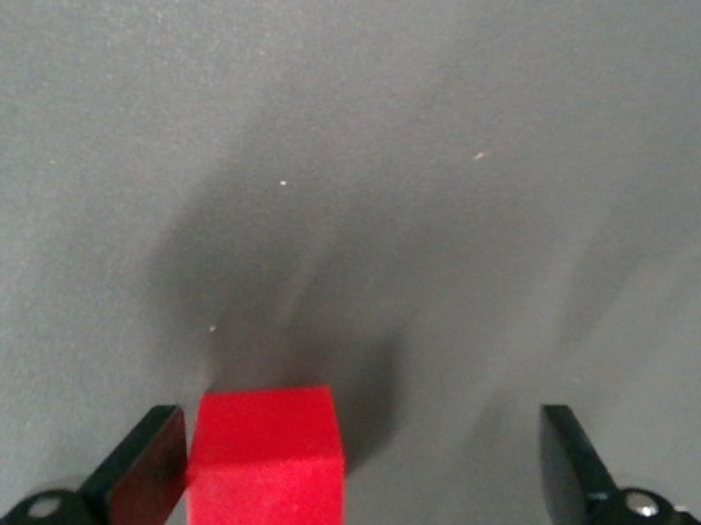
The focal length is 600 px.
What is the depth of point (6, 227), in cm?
14.4
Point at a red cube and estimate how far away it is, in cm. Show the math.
Location: (266, 460)
Endpoints: (187, 486), (342, 486)
Apparent size = 342 − 187 = 155 px
Physical size ≈ 3.3 cm
Distance = focal length × physical size / apparent size = 600 × 3.3 / 155 = 12.8 cm
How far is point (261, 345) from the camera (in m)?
0.162
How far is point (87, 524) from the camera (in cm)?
10.0
